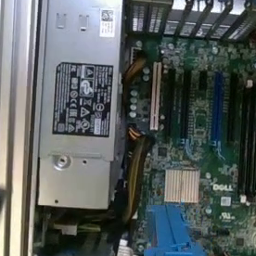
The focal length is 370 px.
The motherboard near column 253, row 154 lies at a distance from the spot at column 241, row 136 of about 0.029 m.
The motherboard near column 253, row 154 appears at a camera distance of 0.474 m.
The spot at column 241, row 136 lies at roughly 0.476 m from the camera.
